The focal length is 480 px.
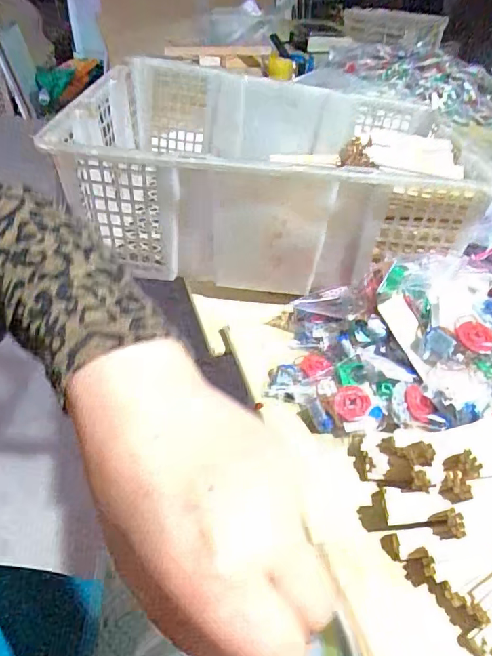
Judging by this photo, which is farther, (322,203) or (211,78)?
(211,78)

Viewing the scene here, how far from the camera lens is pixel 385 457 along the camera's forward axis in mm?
403

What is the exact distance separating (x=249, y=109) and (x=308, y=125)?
97mm

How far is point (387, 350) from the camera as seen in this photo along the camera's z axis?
1.532 ft

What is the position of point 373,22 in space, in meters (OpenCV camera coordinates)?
(0.633, -1.516, 2.351)

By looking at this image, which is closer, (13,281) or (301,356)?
(13,281)

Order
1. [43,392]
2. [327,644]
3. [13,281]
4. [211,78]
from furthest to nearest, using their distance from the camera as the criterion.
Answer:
[43,392] → [211,78] → [13,281] → [327,644]

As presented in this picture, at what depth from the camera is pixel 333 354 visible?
1.588ft

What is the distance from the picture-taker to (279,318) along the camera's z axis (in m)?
0.550

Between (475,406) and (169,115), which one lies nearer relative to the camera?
(475,406)

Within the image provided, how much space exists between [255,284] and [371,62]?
1.014m

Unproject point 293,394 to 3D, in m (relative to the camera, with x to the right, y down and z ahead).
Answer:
(0.046, 0.064, 0.458)

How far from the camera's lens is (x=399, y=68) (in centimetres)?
129.5

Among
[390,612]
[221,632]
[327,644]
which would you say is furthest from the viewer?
[390,612]

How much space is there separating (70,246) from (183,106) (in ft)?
1.878

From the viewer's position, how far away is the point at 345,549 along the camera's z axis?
0.367 meters

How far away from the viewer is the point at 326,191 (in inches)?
18.34

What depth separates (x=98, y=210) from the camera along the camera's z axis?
52.4cm

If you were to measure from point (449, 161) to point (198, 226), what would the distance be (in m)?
0.310

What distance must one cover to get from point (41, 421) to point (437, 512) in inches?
51.46

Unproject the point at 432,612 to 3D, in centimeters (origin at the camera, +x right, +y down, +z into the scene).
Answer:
(13.0, 19.7, 33.2)

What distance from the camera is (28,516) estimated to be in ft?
3.703

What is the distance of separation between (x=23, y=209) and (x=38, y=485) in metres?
1.068
